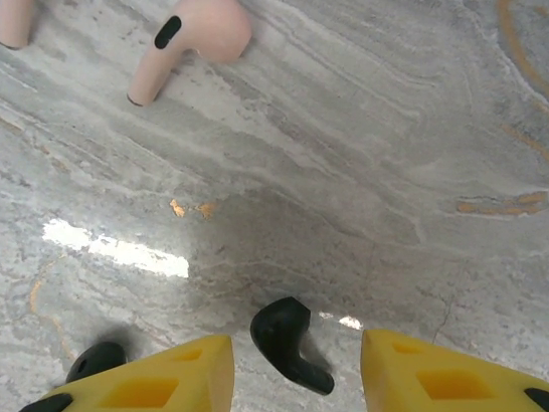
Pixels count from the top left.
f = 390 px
Operator: How far into the scene is pixel (335, 221), counting from the camera in inches? Answer in a sentence.
Robot: I'd estimate 4.0 inches.
Operator: Give the depth of the black earbud at (288, 343) relative to the camera. (Unit: inches) Answer in a sentence.
Robot: I'd say 4.0 inches.
Operator: distance between pixel (290, 59) and the black earbud at (288, 343) in inches? Tell me briefly.
Robot: 2.8 inches
Operator: Along the viewing direction, how far away is pixel (361, 70) in inches? Tell me briefly.
Robot: Maybe 3.7 inches.
Operator: Is the gap between the camera and pixel (4, 182) smaller than 6 inches?
Robot: Yes
Operator: Compute the norm of the vector from pixel (361, 70) to pixel (100, 294). (Unit: inches) Tell me briefly.
Robot: Somewhere around 3.6 inches.
